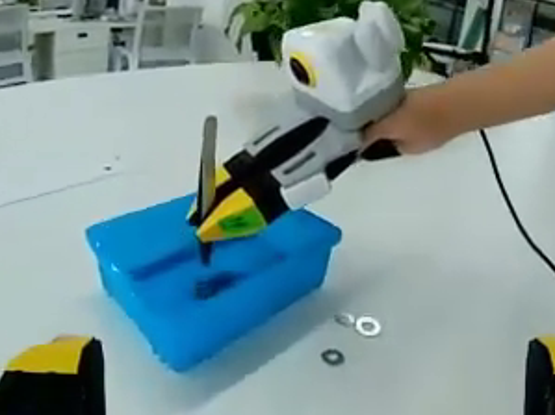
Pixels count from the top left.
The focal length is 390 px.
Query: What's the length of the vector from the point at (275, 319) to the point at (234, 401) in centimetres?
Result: 8.0
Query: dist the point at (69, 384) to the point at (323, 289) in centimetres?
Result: 26.4
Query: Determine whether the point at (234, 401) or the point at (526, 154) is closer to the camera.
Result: point at (234, 401)
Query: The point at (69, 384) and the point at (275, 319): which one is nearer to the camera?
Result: point at (69, 384)
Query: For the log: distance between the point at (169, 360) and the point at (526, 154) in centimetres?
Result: 83.7
